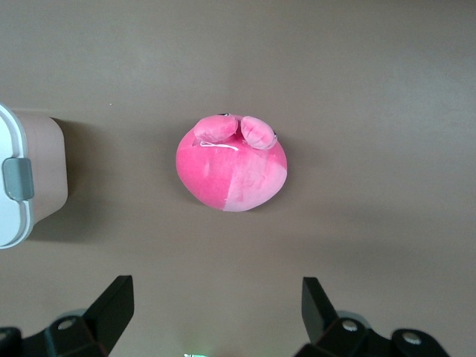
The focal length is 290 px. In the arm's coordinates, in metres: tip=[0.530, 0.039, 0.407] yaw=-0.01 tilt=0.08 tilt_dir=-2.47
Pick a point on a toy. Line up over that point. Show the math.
Toy: pixel (232, 163)
Going straight down, the gripper lands at: (242, 187)
Gap right in the image ≈ -0.014 m
Gap up in the image ≈ 0.038 m
Image right, in the arm's axes = (cos(yaw), sin(yaw)) = (cos(-0.01), sin(-0.01)) = (1.000, -0.010)
Image up, in the arm's axes = (-sin(yaw), cos(yaw)) = (0.010, 1.000)
Move = gap right × image right + gap up × image up = -0.014 × (1.000, -0.010) + 0.038 × (0.010, 1.000) = (-0.014, 0.038) m
Goal = tip + move = (0.530, 0.039) + (-0.014, 0.038) = (0.516, 0.077) m
Length of the move = √((-0.014)² + 0.038²) = 0.040 m
Lined up before moving (within 0.02 m)? 0.040 ≥ 0.02, so no
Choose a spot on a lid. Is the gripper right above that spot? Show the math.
Lid: pixel (17, 221)
Going straight down, the gripper lands at: (242, 187)
Gap right in the image ≈ -0.356 m
Gap up in the image ≈ -0.049 m
Image right, in the arm's axes = (cos(yaw), sin(yaw)) = (cos(-0.01), sin(-0.01)) = (1.000, -0.010)
Image up, in the arm's axes = (-sin(yaw), cos(yaw)) = (0.010, 1.000)
Move = gap right × image right + gap up × image up = -0.356 × (1.000, -0.010) + (-0.049) × (0.010, 1.000) = (-0.356, -0.045) m
Goal = tip + move = (0.530, 0.039) + (-0.356, -0.045) = (0.174, -0.006) m
Length of the move = √((-0.356)² + (-0.045)²) = 0.359 m
Lined up (within 0.02 m)? 0.359 ≥ 0.02, so no
